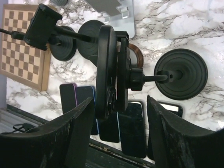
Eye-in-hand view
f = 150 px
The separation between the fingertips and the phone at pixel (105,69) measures three centimetres.
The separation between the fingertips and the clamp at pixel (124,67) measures four centimetres.
